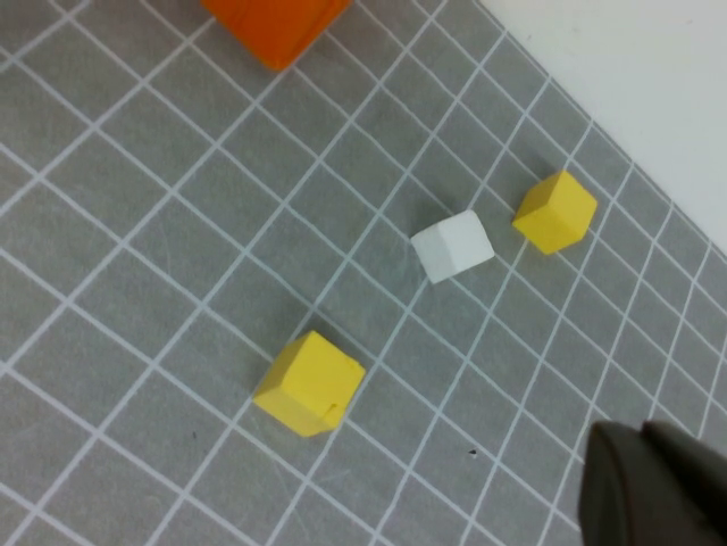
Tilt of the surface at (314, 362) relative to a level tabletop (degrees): 1°
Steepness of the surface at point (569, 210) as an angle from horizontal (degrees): 1°
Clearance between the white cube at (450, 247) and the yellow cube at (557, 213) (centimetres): 5.5 cm
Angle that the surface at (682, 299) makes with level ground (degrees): 0°
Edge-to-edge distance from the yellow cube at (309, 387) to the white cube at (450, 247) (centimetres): 9.6 cm
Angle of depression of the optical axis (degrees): 55°
